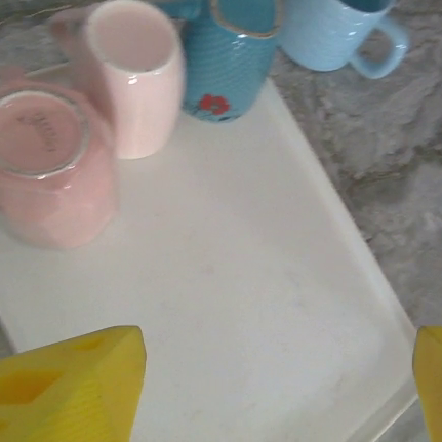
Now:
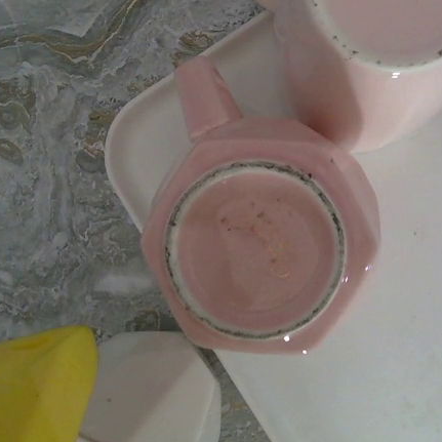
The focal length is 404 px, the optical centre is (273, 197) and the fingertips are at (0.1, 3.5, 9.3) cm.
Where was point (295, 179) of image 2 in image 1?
[64, 103]
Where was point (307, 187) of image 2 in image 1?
[70, 107]
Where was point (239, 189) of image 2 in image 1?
[31, 101]
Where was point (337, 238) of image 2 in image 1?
[83, 131]
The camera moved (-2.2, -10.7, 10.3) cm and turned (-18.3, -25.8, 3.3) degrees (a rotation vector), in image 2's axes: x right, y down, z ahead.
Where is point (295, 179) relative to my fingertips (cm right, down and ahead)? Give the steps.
Match in image 1: (64, 103)
Lens distortion: small
With the camera's turn undone = (64, 103) rotated by (18.3, 25.8, -3.3) degrees = (243, -21)
Disparity in y = -21 - 179 = -200 px
Pixels from centre = -21 - 197 = -218 px
Depth = (focal length * move down - pixels from centre * move ahead) / disparity = (404 * (-10.7) - (-218) * 10.3) / (-200) = (-4322.8 - (-2245.4)) / (-200) = -2077.4 / (-200) = 10.4 cm
Right of the camera = (x - centre x) * depth / focal length = (295 - 273) * 10.4 / 404 = 0.6 cm
Down from the camera = (y - centre y) * depth / focal length = (179 - 197) * 10.4 / 404 = -0.5 cm
From the fingertips = (right, down, depth) - fingertips = (0.6, -0.5, 10.4) - (0.1, 3.5, 9.3) = (0.5, -4.0, 1.1) cm
Is that point where the fingertips would close? no
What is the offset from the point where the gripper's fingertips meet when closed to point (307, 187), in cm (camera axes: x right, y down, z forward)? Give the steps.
Match in image 1: (70, 107)
Lens distortion: small
With the camera's turn undone = (70, 107) rotated by (18.3, 25.8, -3.3) degrees = (248, -18)
Disparity in y = -18 - 187 = -205 px
Pixels from centre = -18 - 197 = -215 px
Depth = (focal length * move down - pixels from centre * move ahead) / disparity = (404 * (-10.7) - (-215) * 10.3) / (-205) = (-4322.8 - (-2214.5)) / (-205) = -2108.3 / (-205) = 10.3 cm
Right of the camera = (x - centre x) * depth / focal length = (307 - 273) * 10.3 / 404 = 0.9 cm
Down from the camera = (y - centre y) * depth / focal length = (187 - 197) * 10.3 / 404 = -0.3 cm
From the fingertips = (right, down, depth) - fingertips = (0.9, -0.3, 10.3) - (0.1, 3.5, 9.3) = (0.8, -3.8, 1.0) cm
Is that point where the fingertips would close? no
